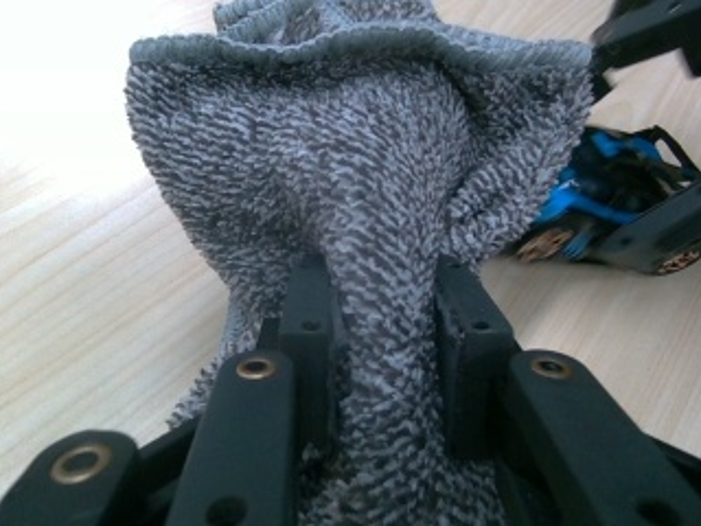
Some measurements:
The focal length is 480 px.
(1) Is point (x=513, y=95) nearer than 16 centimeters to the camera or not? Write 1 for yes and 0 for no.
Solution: 1
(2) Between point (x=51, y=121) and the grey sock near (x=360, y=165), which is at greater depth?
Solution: Looking at point (x=51, y=121) and the grey sock near (x=360, y=165), the one further back is point (x=51, y=121).
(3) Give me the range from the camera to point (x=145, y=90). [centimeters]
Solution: Point (x=145, y=90) is at a depth of 9.9 centimeters.
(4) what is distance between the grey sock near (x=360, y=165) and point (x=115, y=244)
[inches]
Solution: distance from the grey sock near (x=360, y=165) to point (x=115, y=244) is roughly 5.4 inches
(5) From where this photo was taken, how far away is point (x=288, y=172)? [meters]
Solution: Along the camera's viewing axis, point (x=288, y=172) is 0.098 meters out.
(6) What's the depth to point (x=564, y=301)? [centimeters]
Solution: Point (x=564, y=301) has a depth from the camera of 20.5 centimeters.
